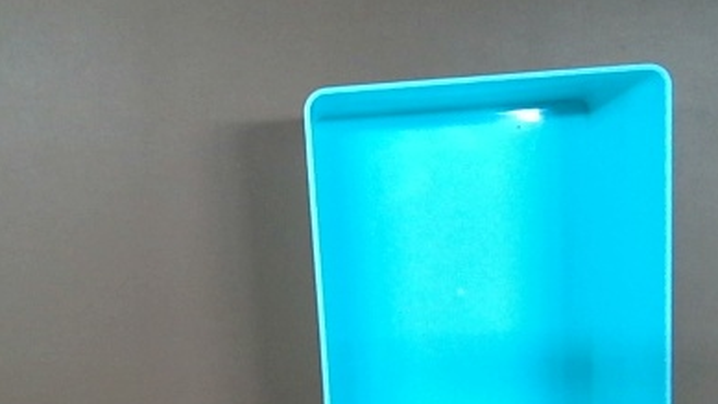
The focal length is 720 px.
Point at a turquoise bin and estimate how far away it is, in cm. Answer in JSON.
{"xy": [493, 211], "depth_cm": 57.5}
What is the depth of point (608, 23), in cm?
55.7
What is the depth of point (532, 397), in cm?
59.4
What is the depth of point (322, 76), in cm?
56.3
